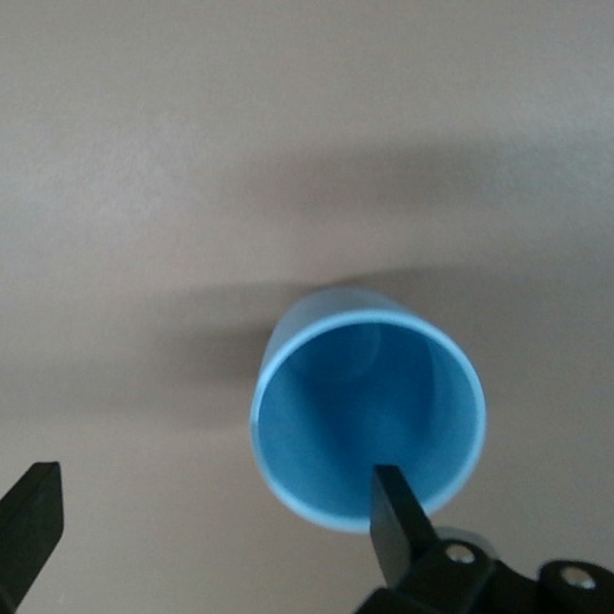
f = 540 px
Would the blue cup remain out ahead of the end effector after it moves 0.22m forward? no
Must the jaws be moved left so they line up with the blue cup? no
